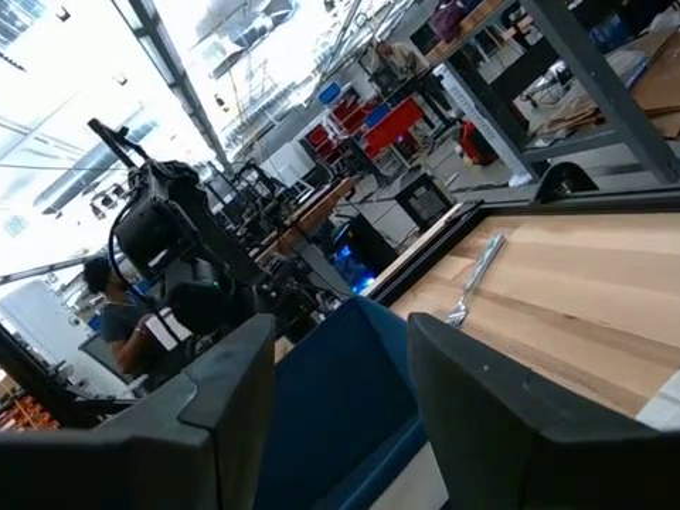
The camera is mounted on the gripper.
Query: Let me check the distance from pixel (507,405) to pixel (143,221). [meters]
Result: Roughly 0.515 meters in a straight line.
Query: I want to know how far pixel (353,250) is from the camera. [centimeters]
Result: Pixel (353,250) sits about 325.1 centimeters away.
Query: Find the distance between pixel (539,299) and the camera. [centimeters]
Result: 50.2 centimeters from the camera.
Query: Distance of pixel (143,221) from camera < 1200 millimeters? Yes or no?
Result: yes
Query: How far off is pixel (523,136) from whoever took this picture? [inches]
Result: The camera is 88.9 inches from pixel (523,136).
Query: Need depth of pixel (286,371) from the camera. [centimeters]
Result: It's roughly 46.8 centimeters from the lens.
